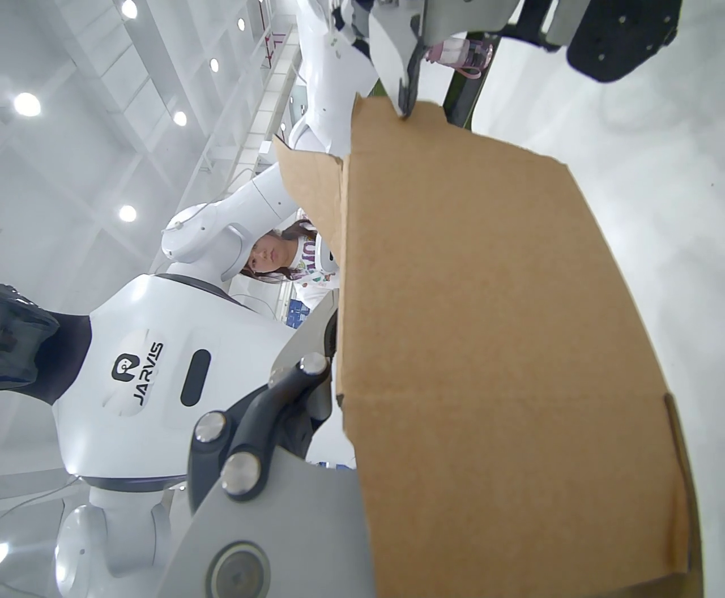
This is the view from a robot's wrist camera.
What's the depth of pixel column 445, row 248 in this frame? Answer in cm. 7.4
What's the z-distance of pixel column 177, row 41 from the camera? Answer in cm. 388.7
Could you check which is nearer to the camera, pixel column 378, row 270 or pixel column 115, row 331? pixel column 378, row 270
Along the viewing direction, how far away is pixel column 186, row 253? Answer in cm. 45.0
Tell me the distance from the viewpoint to pixel column 557, row 97. Answer in cm. 26.6
Less than 20 cm from the camera: is that where pixel column 87, row 415 is? (Y/N) N.
distance pixel column 557, row 97 and pixel column 378, row 270
Answer in cm. 34.3
